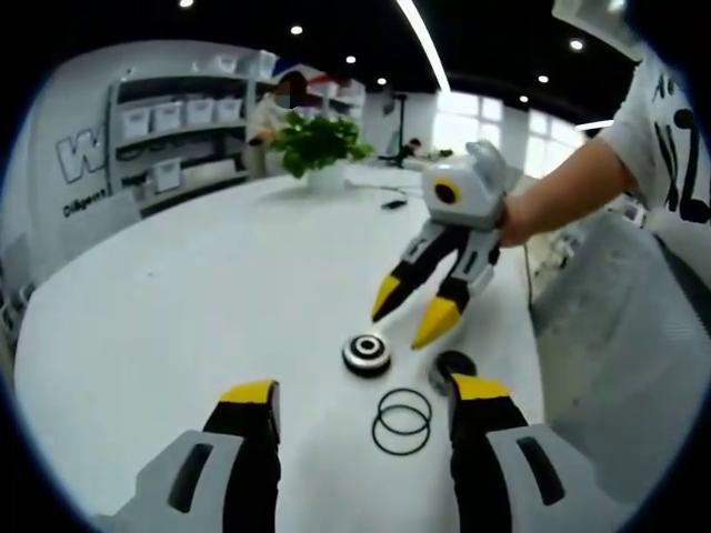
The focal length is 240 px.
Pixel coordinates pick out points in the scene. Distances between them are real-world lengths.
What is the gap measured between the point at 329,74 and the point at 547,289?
437.0 centimetres

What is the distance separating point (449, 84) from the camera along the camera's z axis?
11.410ft

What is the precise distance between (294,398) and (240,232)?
1.372ft

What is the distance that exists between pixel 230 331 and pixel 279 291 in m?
0.088

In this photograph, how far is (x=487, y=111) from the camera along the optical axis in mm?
3425

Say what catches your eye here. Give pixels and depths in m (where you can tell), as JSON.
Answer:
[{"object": "wheel", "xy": [368, 353], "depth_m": 0.191}, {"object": "rings", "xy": [402, 420]}]

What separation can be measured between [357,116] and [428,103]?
5.097 ft

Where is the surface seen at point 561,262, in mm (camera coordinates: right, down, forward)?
(2239, -116, 1925)

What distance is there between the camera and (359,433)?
0.475 ft

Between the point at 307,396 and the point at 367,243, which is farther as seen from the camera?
the point at 367,243

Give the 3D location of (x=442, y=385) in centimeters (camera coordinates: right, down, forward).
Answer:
(6.8, 9.3, 17.1)

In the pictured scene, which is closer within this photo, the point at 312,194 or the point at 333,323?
the point at 333,323

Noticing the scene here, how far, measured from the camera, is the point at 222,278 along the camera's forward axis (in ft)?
1.029

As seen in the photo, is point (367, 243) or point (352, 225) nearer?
point (367, 243)

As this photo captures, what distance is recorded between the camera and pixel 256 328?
233 mm

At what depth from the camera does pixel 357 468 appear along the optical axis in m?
0.120

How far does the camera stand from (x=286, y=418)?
15.1 cm

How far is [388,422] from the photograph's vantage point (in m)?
0.153
